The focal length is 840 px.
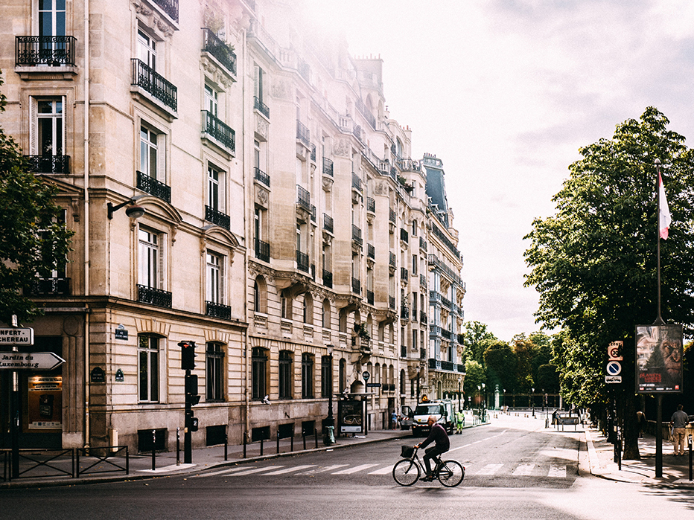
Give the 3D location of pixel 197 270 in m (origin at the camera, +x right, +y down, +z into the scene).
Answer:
(-6.11, 0.43, 34.29)

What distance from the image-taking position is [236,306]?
3810 cm

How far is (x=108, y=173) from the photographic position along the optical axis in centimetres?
2745

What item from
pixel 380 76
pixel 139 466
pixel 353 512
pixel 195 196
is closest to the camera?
pixel 353 512

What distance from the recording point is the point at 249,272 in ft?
131

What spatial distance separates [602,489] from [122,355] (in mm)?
15883

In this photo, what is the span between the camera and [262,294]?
4163cm

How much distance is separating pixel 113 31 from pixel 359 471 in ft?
54.1

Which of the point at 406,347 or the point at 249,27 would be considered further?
the point at 406,347

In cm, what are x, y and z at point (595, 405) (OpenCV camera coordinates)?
(1615, 944, 5446)

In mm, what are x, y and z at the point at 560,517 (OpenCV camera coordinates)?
(3650, 4408, 14328)

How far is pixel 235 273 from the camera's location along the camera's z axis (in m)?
38.2

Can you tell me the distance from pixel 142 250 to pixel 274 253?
42.3ft

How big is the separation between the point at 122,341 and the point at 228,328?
31.2 feet

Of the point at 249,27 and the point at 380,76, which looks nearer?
the point at 249,27

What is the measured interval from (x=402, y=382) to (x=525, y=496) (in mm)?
56609

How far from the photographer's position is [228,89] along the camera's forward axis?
38.2 m

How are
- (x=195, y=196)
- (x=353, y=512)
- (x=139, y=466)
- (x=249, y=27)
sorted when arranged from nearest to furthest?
(x=353, y=512)
(x=139, y=466)
(x=195, y=196)
(x=249, y=27)

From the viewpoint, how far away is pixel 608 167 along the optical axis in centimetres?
2825

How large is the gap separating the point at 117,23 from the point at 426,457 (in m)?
18.0

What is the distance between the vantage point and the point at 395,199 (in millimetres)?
71616

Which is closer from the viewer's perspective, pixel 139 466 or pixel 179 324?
pixel 139 466

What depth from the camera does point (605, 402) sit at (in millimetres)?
46031
